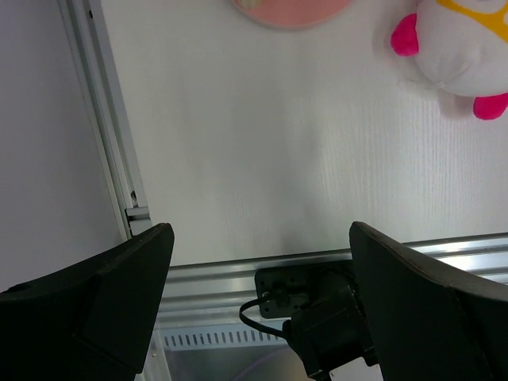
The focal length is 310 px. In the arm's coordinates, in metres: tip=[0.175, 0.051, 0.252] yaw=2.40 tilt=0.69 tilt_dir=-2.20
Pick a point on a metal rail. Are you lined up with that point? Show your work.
Metal rail: pixel (239, 274)
Going straight down, the gripper lands at: (281, 171)
Error right in the image ≈ -0.058 m
Error up in the image ≈ -0.141 m
Image right, in the arm's axes = (cos(yaw), sin(yaw)) = (cos(2.40), sin(2.40)) = (-0.737, 0.675)
Image up, in the arm's axes = (-sin(yaw), cos(yaw)) = (-0.675, -0.737)
Move = error right · image right + error up · image up = -0.058 · (-0.737, 0.675) + (-0.141) · (-0.675, -0.737) = (0.138, 0.065) m
Target = tip + move = (0.175, 0.051) + (0.138, 0.065) = (0.313, 0.116) m
Length of the move = √(0.138² + 0.065²) = 0.153 m
Lined up (within 0.02 m)? 0.153 ≥ 0.02, so no
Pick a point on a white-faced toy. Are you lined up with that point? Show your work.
White-faced toy: pixel (460, 40)
Going straight down, the gripper lands at: (281, 171)
Error right in the image ≈ 0.161 m
Error up in the image ≈ 0.125 m
Image right, in the arm's axes = (cos(yaw), sin(yaw)) = (cos(2.40), sin(2.40)) = (-0.737, 0.675)
Image up, in the arm's axes = (-sin(yaw), cos(yaw)) = (-0.675, -0.737)
Move = error right · image right + error up · image up = 0.161 · (-0.737, 0.675) + 0.125 · (-0.675, -0.737) = (-0.203, 0.017) m
Target = tip + move = (0.175, 0.051) + (-0.203, 0.017) = (-0.028, 0.068) m
Length of the move = √((-0.203)² + 0.017²) = 0.204 m
Lined up (within 0.02 m)? 0.204 ≥ 0.02, so no
